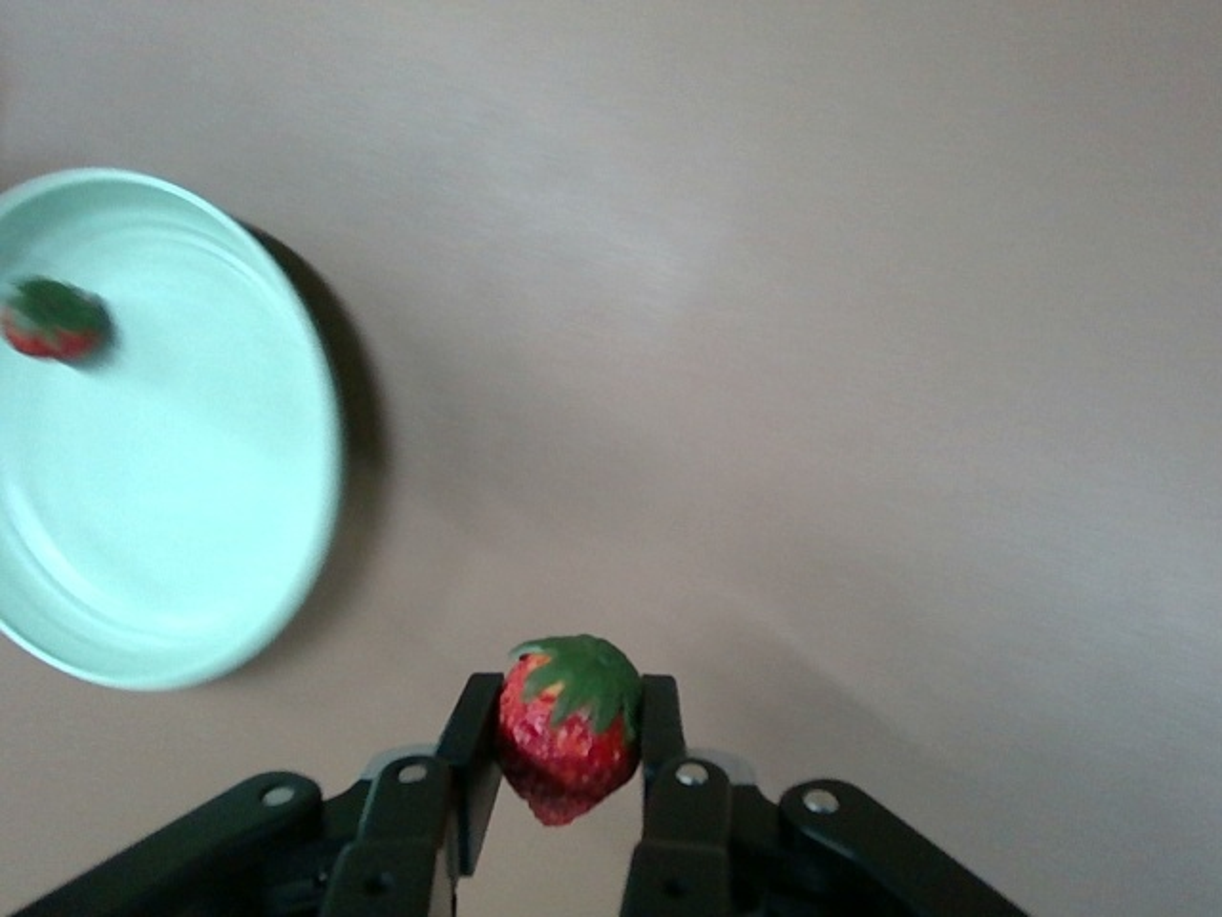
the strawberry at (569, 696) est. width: 2.5 cm
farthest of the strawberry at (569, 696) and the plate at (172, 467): The plate
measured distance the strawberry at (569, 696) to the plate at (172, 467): 24.6 cm
